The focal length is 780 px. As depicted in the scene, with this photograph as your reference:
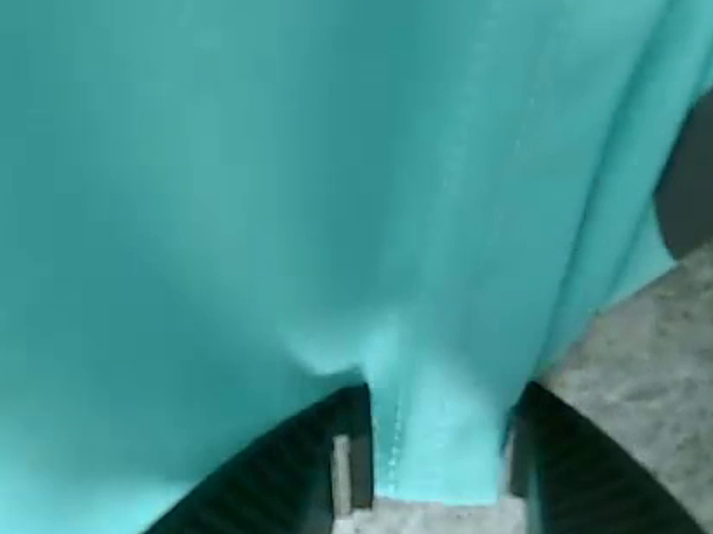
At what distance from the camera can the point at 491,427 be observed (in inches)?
4.66

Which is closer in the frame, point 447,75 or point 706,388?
point 447,75

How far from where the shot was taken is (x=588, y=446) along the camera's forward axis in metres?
0.107

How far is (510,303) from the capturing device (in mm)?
110

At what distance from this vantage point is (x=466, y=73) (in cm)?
10.1

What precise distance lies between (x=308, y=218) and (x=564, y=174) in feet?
0.118

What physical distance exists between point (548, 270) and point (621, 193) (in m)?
0.014

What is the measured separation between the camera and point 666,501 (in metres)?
0.096

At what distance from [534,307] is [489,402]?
1.7cm

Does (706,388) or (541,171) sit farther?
(706,388)

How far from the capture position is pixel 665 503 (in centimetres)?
9.6

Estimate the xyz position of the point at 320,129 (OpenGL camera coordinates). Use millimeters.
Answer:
(-5, 19, -107)

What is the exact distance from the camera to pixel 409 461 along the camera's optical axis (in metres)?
0.121

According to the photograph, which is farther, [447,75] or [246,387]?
[246,387]

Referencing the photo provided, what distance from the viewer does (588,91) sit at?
0.099 meters

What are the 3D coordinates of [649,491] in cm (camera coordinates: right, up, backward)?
(3.7, -2.9, -9.8)

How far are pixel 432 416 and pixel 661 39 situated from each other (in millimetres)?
62

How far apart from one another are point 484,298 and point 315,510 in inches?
1.47

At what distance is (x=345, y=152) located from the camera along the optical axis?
0.108 metres

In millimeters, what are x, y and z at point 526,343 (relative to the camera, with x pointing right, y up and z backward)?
(25, -11, -113)
